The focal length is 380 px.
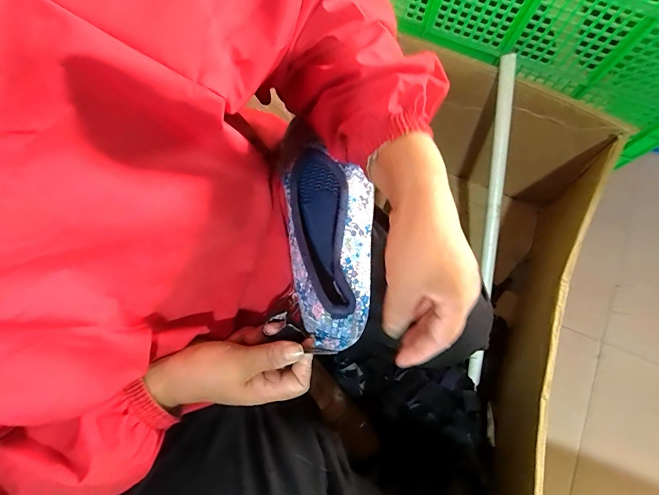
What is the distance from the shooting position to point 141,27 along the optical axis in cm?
19.5

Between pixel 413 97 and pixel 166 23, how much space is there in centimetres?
17.3

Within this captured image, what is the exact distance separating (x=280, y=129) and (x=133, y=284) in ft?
0.952

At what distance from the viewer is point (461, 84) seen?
72.6 centimetres

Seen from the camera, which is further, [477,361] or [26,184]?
[477,361]

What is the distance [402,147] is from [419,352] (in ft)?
0.533

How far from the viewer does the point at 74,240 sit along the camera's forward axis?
0.228 meters

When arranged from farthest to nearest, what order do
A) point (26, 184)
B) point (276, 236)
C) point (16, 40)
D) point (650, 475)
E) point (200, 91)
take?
point (650, 475) → point (276, 236) → point (200, 91) → point (26, 184) → point (16, 40)

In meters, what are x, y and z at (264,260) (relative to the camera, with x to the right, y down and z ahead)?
(-0.069, 0.014, 0.398)

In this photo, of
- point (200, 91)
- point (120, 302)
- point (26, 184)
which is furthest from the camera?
point (120, 302)

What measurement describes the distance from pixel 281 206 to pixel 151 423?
229mm

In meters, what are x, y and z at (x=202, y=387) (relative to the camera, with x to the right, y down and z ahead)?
(-0.105, 0.116, 0.312)

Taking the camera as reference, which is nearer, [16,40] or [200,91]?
[16,40]

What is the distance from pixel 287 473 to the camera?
38.1 cm

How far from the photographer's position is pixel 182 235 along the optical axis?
31.0 cm

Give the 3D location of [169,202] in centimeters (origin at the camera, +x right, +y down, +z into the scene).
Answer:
(-11.9, -3.4, 28.0)

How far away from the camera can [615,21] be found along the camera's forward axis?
54.6 centimetres

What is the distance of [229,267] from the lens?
0.375 metres

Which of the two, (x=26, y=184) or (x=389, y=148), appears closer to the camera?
(x=26, y=184)

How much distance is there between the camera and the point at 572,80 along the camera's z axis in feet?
2.172

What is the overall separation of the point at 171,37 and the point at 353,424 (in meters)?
0.687

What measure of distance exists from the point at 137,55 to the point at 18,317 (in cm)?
16.1

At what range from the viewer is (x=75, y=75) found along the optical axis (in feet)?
0.597
